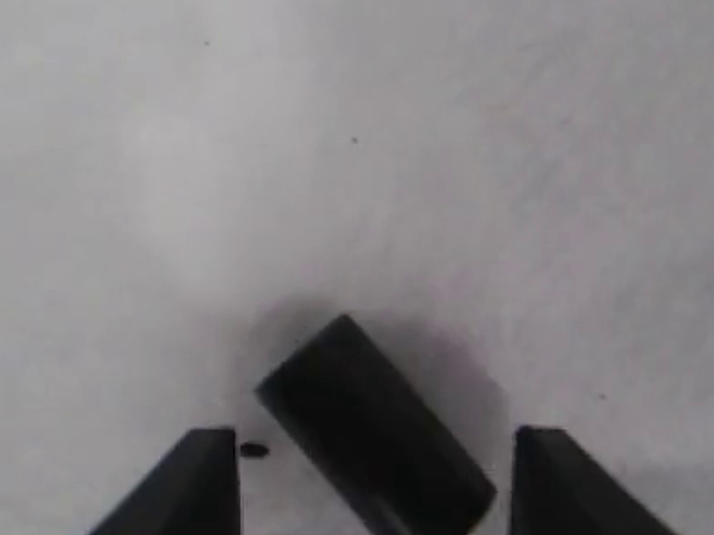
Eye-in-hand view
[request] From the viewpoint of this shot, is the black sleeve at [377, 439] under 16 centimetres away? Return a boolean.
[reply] True
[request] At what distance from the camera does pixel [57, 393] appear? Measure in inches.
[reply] 5.6
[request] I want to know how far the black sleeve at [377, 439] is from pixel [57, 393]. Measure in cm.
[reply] 5.3
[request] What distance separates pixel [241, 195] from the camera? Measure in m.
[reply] 0.142
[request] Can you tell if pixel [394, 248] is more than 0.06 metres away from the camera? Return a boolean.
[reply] True
